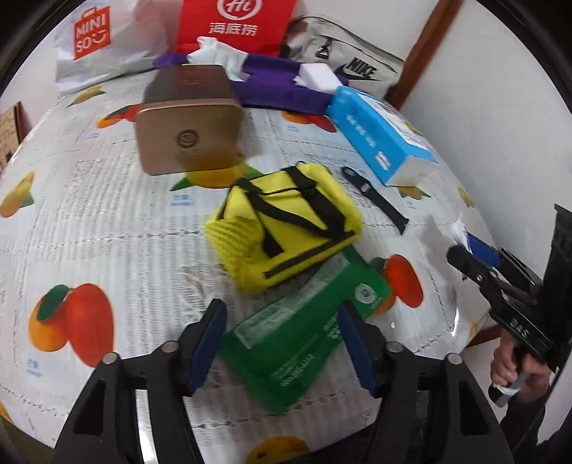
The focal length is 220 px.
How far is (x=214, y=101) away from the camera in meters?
0.122

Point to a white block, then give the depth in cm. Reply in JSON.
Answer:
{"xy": [318, 75], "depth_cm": 28.0}

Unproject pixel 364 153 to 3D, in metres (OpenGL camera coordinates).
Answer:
(0.105, 0.120, -0.247)

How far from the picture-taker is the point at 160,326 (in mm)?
104

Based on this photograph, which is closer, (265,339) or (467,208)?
(265,339)

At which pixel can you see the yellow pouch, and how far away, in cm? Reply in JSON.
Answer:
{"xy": [286, 225], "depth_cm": 14.3}

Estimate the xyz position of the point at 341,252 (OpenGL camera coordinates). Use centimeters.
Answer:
(4.6, -0.3, -16.5)

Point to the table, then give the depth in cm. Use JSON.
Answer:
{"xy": [107, 221], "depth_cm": 12.1}

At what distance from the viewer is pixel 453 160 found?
0.490 metres

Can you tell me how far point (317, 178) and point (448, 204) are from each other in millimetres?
283

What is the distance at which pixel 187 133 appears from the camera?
0.133 meters

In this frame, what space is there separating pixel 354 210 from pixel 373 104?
0.207 m

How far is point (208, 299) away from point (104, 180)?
0.459ft

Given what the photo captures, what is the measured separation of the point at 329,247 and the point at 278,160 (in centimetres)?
10.9

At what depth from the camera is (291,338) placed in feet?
0.390

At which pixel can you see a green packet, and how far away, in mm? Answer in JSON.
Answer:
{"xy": [304, 332], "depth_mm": 123}

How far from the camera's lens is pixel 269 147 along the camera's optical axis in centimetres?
20.7

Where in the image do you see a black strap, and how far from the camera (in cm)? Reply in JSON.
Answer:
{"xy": [375, 200], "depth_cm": 21.0}

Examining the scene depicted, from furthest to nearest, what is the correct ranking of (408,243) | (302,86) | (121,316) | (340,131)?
(302,86) > (340,131) > (408,243) > (121,316)

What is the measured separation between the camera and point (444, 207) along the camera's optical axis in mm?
270

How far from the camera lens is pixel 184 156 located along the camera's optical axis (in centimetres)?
14.9

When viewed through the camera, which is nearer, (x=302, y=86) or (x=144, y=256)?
(x=144, y=256)
